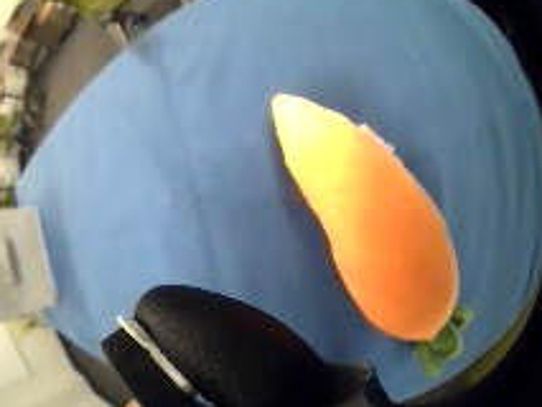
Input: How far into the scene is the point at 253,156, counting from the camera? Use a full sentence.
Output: Measured from the camera, the point at 253,156 is 132 millimeters away.
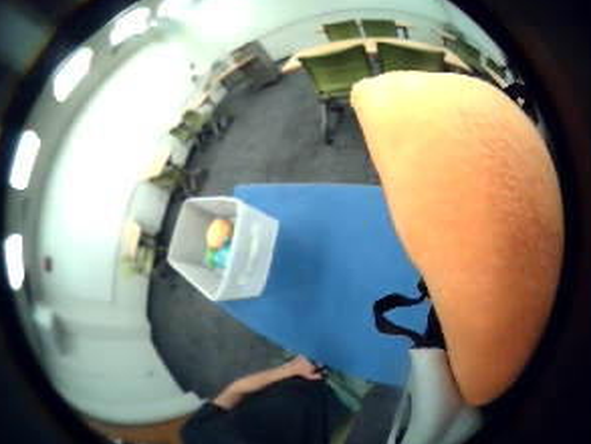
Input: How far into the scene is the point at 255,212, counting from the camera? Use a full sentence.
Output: Measured from the camera, the point at 255,212 is 354 millimeters away.
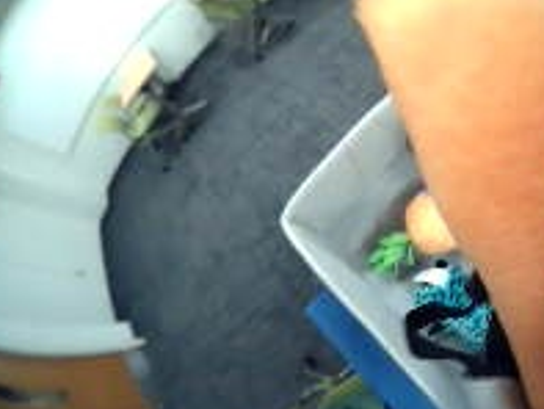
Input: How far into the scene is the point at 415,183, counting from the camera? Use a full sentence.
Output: Measured from the camera, the point at 415,183 is 328 millimeters away.
